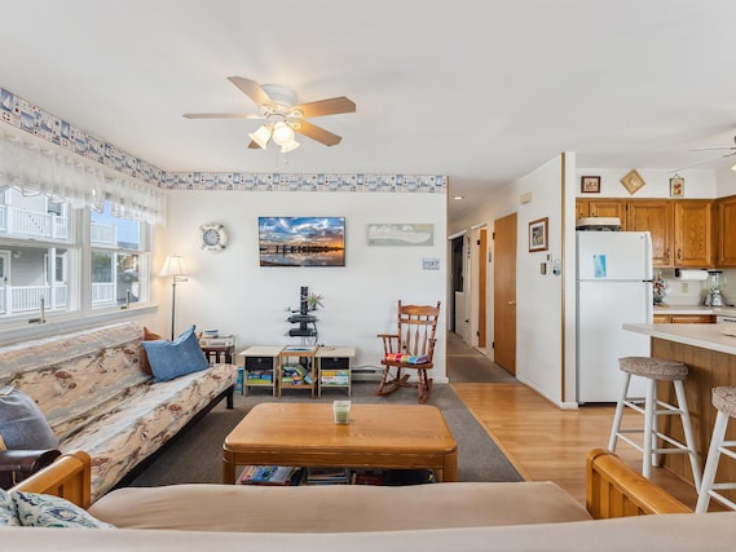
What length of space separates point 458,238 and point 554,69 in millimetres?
6083

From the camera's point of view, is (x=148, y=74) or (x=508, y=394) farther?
(x=508, y=394)

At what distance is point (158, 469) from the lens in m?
2.30

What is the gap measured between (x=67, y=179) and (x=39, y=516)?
272 centimetres

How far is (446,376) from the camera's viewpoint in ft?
14.1

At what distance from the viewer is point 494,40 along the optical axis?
1.78m

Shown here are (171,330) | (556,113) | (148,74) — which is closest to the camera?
(148,74)

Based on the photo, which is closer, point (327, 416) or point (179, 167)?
point (327, 416)

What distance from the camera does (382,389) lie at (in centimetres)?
374

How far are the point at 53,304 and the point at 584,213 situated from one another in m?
5.09

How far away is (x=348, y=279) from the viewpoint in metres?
4.26

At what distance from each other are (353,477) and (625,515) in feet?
4.25

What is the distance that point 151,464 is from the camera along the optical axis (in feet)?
7.39

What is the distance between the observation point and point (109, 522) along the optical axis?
3.68 ft

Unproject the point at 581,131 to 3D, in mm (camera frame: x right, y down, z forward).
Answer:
(1744, -1184, 2910)

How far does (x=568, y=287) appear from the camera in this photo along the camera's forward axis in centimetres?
343

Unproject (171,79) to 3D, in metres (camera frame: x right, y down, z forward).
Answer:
(-1.19, -1.19, 2.15)

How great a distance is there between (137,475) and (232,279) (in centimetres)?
256

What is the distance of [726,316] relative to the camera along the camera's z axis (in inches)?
144

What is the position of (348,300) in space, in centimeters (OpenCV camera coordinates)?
(-23, 30, 426)

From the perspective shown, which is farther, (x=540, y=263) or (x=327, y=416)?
(x=540, y=263)

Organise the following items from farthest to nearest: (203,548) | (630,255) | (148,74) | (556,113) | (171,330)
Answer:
(171,330) > (630,255) > (556,113) > (148,74) > (203,548)

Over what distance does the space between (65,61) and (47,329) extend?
6.04 ft
